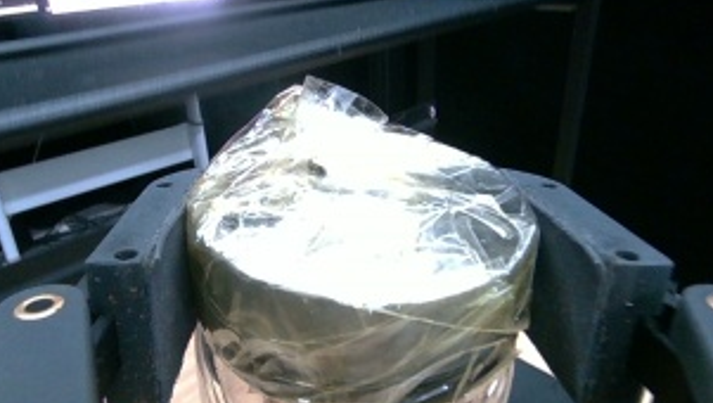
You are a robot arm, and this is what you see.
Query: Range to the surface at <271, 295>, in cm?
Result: About 6.6 centimeters
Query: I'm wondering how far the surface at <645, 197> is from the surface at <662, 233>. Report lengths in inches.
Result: About 3.1 inches
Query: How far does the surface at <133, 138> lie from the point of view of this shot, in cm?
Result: About 150.6 centimeters
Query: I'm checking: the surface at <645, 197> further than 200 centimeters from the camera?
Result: No
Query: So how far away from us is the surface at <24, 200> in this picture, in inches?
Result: About 53.2 inches
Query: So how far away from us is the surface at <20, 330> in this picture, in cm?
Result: About 5.8 centimeters
